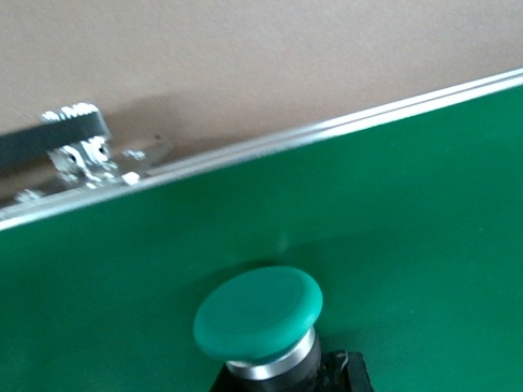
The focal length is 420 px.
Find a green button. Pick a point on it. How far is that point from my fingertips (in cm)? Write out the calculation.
Where the fingertips would meet: pixel (296, 376), depth ≈ 16.4 cm
Green button: pixel (260, 311), depth ≈ 12.7 cm
Forward = object depth − fingertip depth = 12.7 − 16.4 = -3.7 cm
Right of the fingertips ≈ -0.9 cm
Down from the fingertips ≈ -3.4 cm
Total distance = √(forward² + right² + down²) = √((-3.7)² + (-0.9)² + (-3.4)²) = 5.1 cm
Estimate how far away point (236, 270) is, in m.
0.15
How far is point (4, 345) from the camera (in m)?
0.14
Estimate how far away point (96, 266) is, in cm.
13.8
